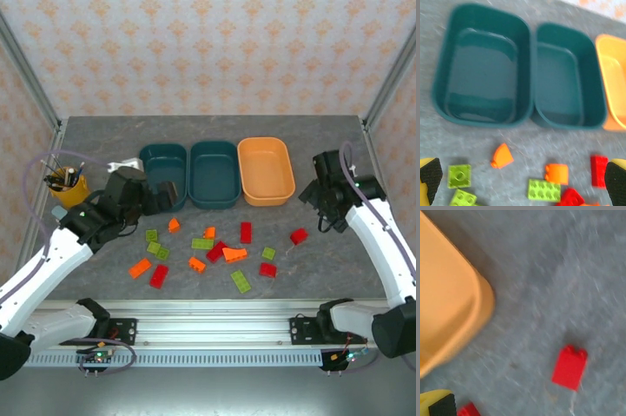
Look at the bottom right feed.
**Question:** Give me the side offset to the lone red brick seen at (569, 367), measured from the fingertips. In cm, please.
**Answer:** 1.6 cm right

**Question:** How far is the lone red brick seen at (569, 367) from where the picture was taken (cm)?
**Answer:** 26.1 cm

